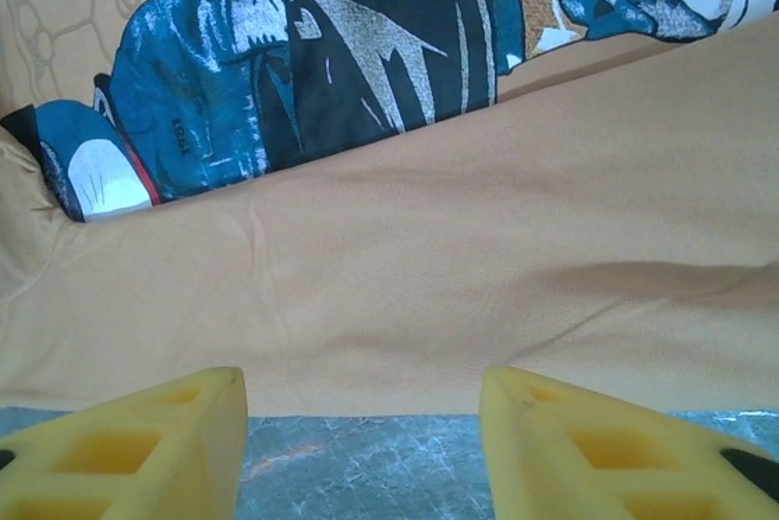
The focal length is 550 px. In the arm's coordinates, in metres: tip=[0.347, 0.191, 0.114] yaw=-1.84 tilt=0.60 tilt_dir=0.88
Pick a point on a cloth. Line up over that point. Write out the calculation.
Cloth: at (592, 232)
Where the gripper would land: (523, 240)
Offset right in the image ≈ 0.020 m
Offset up in the image ≈ 0.006 m
Image right, in the arm's axes = (cos(yaw), sin(yaw)) = (cos(-1.84), sin(-1.84)) = (-0.266, -0.964)
Image up, in the arm's axes = (-sin(yaw), cos(yaw)) = (0.964, -0.266)
Move = offset right × image right + offset up × image up = 0.020 × (-0.266, -0.964) + 0.006 × (0.964, -0.266) = (0.000, -0.021) m
Target = tip + move = (0.347, 0.191) + (0.000, -0.021) = (0.347, 0.170) m
Distance to move = √(0.000² + (-0.021)²) = 0.021 m
Lined up to begin with (within 0.02 m)? 0.021 ≥ 0.02, so no
